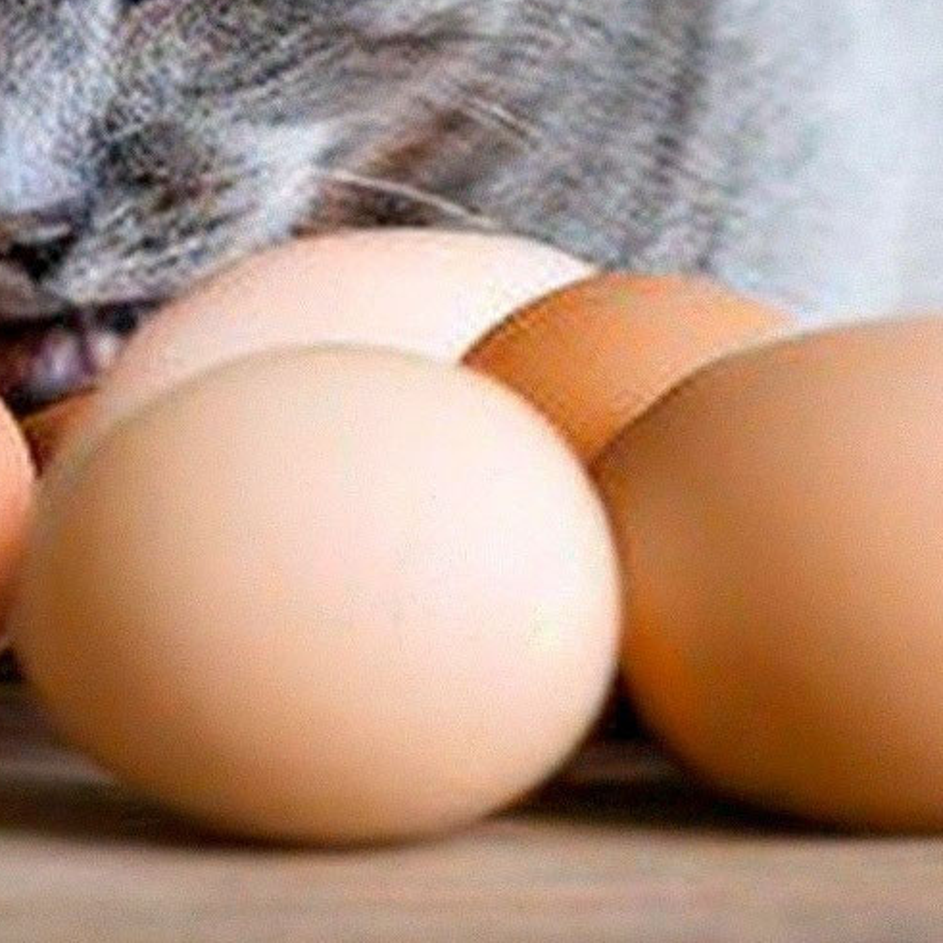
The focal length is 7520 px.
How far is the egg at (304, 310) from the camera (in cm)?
75.2
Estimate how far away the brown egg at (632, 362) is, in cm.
73.7
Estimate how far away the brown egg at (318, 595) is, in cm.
66.9
